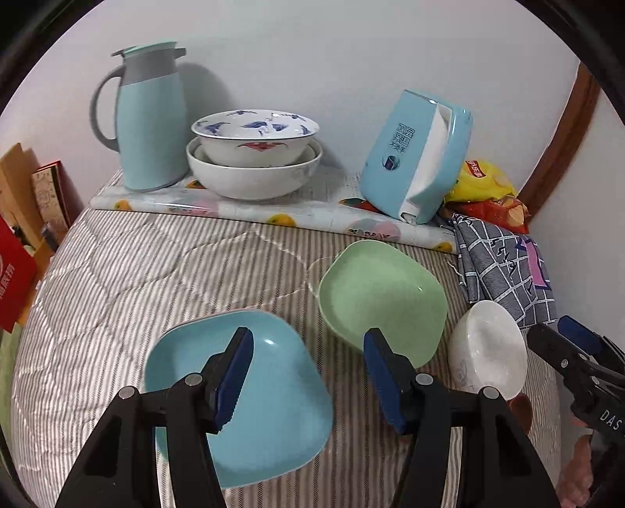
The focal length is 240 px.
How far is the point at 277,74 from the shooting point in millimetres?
292

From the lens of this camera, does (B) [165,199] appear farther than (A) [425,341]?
Yes

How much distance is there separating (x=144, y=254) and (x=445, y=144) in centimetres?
38.5

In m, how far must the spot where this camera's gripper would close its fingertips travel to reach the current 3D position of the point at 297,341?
0.063

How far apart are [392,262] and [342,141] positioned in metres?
0.257

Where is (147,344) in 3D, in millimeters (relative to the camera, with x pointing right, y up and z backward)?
(-159, -72, -189)

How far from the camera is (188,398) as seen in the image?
2.45 inches

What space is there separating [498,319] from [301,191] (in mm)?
335

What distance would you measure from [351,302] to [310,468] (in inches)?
6.61

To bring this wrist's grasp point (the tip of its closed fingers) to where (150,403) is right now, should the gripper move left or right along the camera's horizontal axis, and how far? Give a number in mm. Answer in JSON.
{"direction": "left", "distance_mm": 55}

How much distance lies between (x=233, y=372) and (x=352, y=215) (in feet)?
0.875

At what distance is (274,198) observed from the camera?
1.055 feet

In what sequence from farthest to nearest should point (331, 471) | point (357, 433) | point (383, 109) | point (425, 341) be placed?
point (383, 109), point (425, 341), point (357, 433), point (331, 471)

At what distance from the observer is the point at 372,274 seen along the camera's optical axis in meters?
0.261

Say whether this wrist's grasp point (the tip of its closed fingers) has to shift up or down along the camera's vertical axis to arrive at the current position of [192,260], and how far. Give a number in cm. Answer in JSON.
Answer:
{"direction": "up", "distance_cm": 4.7}

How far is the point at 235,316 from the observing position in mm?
198

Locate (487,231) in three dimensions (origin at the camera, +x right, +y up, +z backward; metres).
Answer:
(0.282, 0.064, -0.301)

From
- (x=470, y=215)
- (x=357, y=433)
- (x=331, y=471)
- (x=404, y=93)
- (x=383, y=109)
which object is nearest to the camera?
(x=331, y=471)

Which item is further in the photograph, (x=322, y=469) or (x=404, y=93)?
(x=404, y=93)

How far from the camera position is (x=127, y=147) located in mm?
240

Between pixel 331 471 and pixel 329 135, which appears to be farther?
pixel 329 135

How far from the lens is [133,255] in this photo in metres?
0.241

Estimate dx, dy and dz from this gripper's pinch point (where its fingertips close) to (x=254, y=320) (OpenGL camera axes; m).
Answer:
(-0.048, -0.008, -0.071)

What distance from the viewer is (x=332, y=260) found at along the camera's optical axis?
0.291m

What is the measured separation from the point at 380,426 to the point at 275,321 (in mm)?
141

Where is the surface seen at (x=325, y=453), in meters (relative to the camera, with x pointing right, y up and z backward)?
(0.014, -0.157, -0.164)

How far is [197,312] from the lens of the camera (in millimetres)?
221
